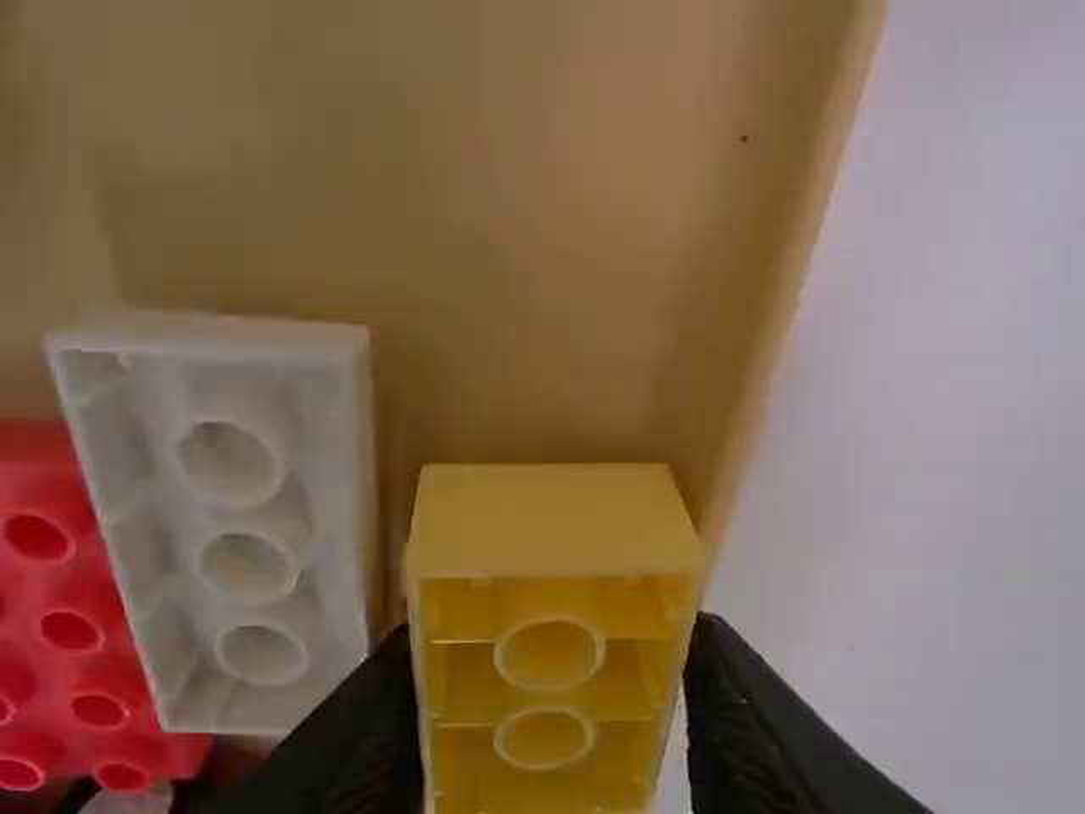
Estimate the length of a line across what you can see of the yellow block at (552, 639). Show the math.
Real span ≈ 3.1 cm
Edges: (411, 639), (689, 639)
Apparent span = 689 - 411 = 278 px
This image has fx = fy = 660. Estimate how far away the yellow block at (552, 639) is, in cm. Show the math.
Depth = focal length * real span / apparent span = 660 * 3.1 / 278 = 7.4 cm
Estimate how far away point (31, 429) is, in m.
0.085
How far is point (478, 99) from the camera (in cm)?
6.8
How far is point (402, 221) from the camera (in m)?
0.075
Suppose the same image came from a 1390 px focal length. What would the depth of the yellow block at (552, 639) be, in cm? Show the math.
Depth = focal length * real span / apparent span = 1390 * 3.1 / 278 = 15.5 cm
